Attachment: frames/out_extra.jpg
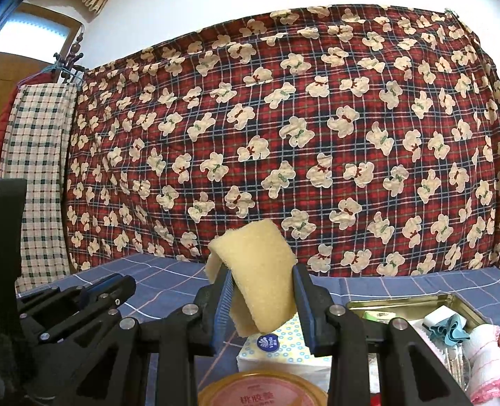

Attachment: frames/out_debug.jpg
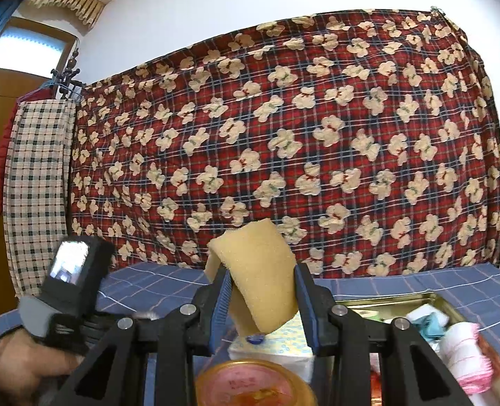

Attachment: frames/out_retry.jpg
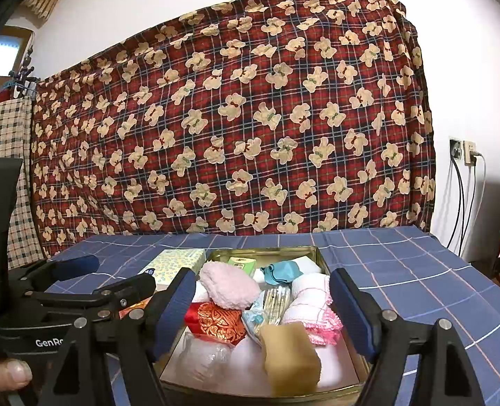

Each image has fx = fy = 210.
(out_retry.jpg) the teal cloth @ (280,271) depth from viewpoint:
27.3 cm
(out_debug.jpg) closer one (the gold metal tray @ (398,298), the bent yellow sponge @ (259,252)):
the bent yellow sponge
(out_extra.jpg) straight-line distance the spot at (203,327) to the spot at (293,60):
58.2 cm
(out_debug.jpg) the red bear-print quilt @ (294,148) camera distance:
47.7 cm
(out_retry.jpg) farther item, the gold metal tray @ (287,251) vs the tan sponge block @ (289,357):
the gold metal tray
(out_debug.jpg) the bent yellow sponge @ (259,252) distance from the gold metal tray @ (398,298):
29.0 cm
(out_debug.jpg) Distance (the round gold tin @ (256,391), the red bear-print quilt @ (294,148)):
46.2 cm
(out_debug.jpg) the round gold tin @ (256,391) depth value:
12.7 cm
